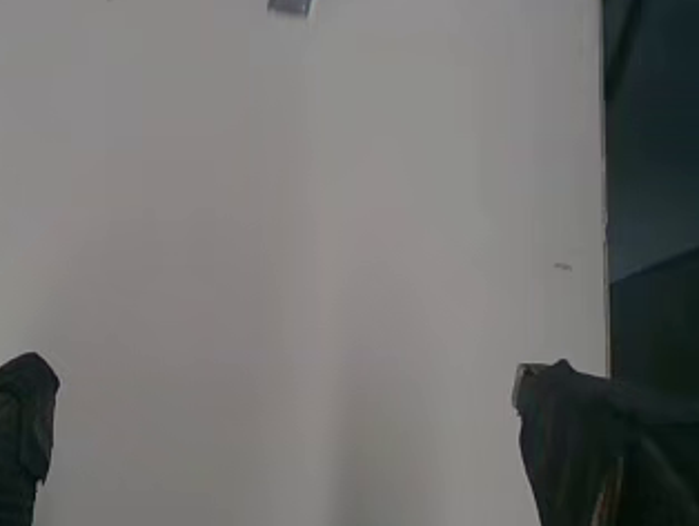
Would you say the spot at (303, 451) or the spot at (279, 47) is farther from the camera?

The spot at (279, 47).

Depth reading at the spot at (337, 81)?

About 234 mm.

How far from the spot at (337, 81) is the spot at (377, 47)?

About 18 mm.

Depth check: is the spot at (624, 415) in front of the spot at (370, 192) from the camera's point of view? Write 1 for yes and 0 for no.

1

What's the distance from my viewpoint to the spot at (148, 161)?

About 210 mm.

